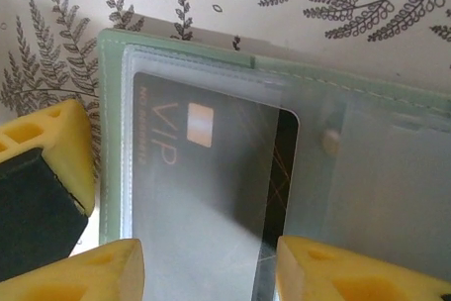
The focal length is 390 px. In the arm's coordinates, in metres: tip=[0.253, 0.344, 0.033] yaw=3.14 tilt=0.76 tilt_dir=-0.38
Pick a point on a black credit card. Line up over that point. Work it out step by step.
Black credit card: pixel (203, 187)
Where the gripper would land: (254, 226)
Gap right in the image ≈ -0.017 m
Gap up in the image ≈ 0.007 m
Image right, in the arm's axes = (cos(yaw), sin(yaw)) = (cos(3.14), sin(3.14)) = (-1.000, 0.002)
Image up, in the arm's axes = (-sin(yaw), cos(yaw)) = (-0.002, -1.000)
Move = gap right · image right + gap up · image up = -0.017 · (-1.000, 0.002) + 0.007 · (-0.002, -1.000) = (0.017, -0.007) m
Target = tip + move = (0.253, 0.344) + (0.017, -0.007) = (0.270, 0.337) m
Distance to move = √(0.017² + (-0.007)²) = 0.018 m
Lined up already (within 0.02 m)? 0.018 < 0.02, so yes
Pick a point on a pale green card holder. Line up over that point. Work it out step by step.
Pale green card holder: pixel (112, 127)
Where the gripper would land: (254, 226)
Gap right in the image ≈ -0.057 m
Gap up in the image ≈ 0.021 m
Image right, in the arm's axes = (cos(yaw), sin(yaw)) = (cos(3.14), sin(3.14)) = (-1.000, 0.002)
Image up, in the arm's axes = (-sin(yaw), cos(yaw)) = (-0.002, -1.000)
Move = gap right · image right + gap up · image up = -0.057 · (-1.000, 0.002) + 0.021 · (-0.002, -1.000) = (0.057, -0.021) m
Target = tip + move = (0.253, 0.344) + (0.057, -0.021) = (0.310, 0.323) m
Distance to move = √(0.057² + (-0.021)²) = 0.061 m
Lined up already (within 0.02 m)? 0.061 ≥ 0.02, so no
